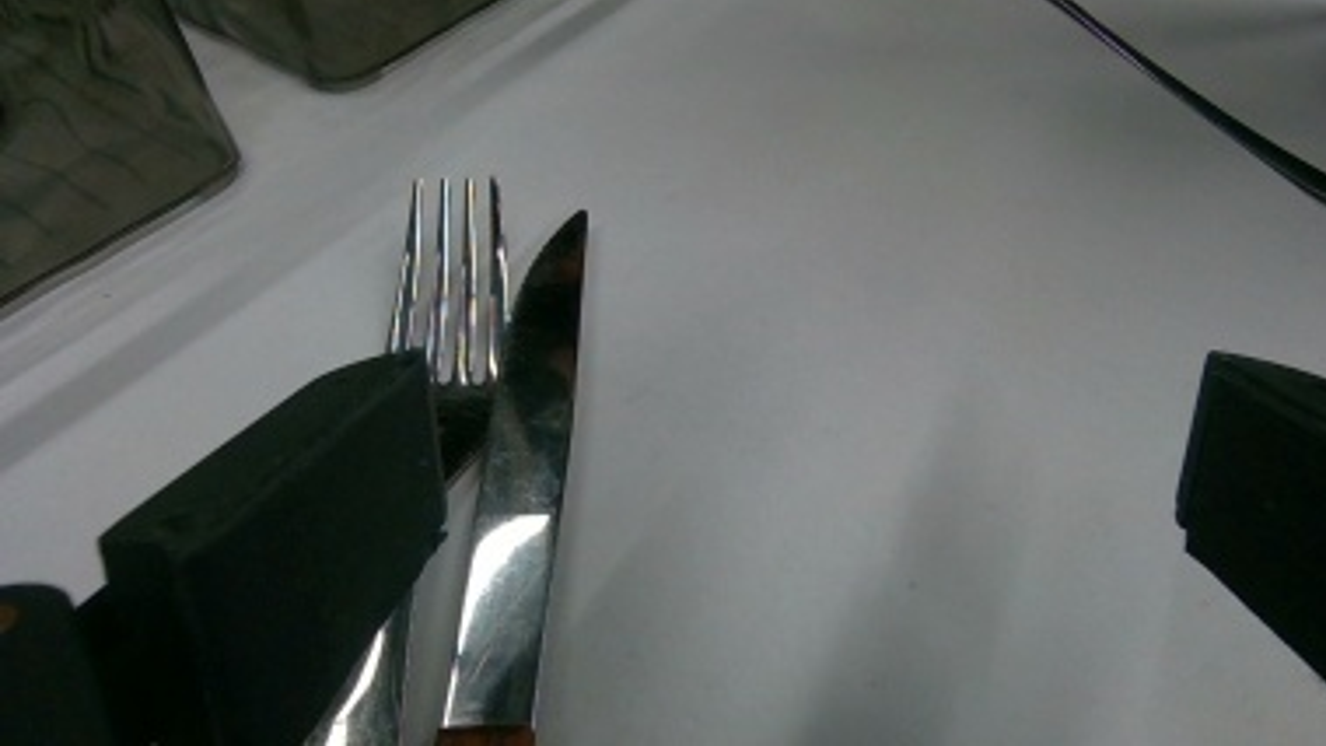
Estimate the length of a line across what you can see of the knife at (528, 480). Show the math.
Actual span ≈ 1.4 cm
Opposite edges: (479, 472), (562, 486)
Span in the image = √((562 − 479)² + (486 − 472)²) = 84 px
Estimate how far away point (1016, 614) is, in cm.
13.2
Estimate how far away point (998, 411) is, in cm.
15.9
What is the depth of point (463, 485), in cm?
13.5
